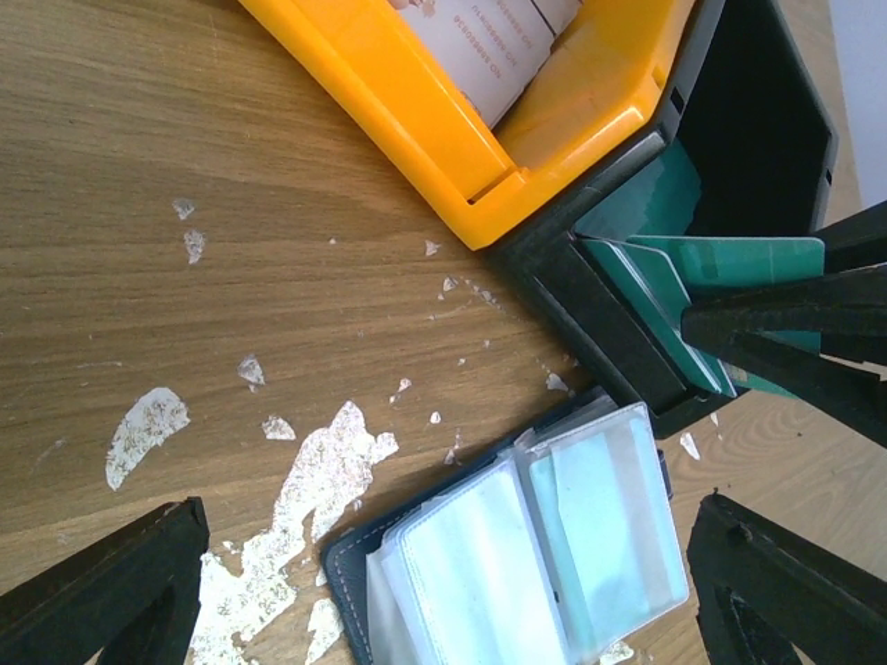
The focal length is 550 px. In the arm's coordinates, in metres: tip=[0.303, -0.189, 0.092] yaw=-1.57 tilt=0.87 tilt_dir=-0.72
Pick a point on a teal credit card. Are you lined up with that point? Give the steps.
Teal credit card: at (642, 273)
Where the gripper would land if lowered straight down: (272, 493)
Gap right in the image ~ 0.098 m
Gap up in the image ~ 0.069 m
Image right, in the arm's axes = (cos(yaw), sin(yaw)) = (cos(-1.57), sin(-1.57)) = (0.001, -1.000)
Image up, in the arm's axes = (-sin(yaw), cos(yaw)) = (1.000, 0.001)
Move = gap right * image right + gap up * image up = 0.098 * (0.001, -1.000) + 0.069 * (1.000, 0.001) = (0.069, -0.098) m
Target = tip + move = (0.303, -0.189) + (0.069, -0.098) = (0.372, -0.287) m
Length of the move = sqrt(0.069**2 + (-0.098)**2) = 0.120 m
Lined up (within 0.02 m)? 0.120 >= 0.02, so no
